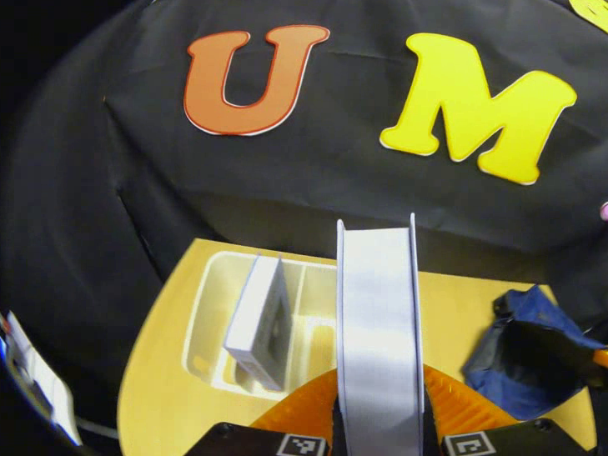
Farther one, the spot at pixel (x=504, y=94) or the spot at pixel (x=502, y=168)?
Answer:
spot at pixel (x=502, y=168)
Give me the depth of the spot at pixel (x=516, y=352). In metres, please.
Answer:
0.352
How far do you reckon the spot at pixel (x=252, y=114) is from the spot at pixel (x=516, y=352)? In metres, please.
Answer:
0.768
What's the distance between the spot at pixel (x=502, y=168) and the spot at pixel (x=289, y=270)? In metres, please.
Answer:
0.457
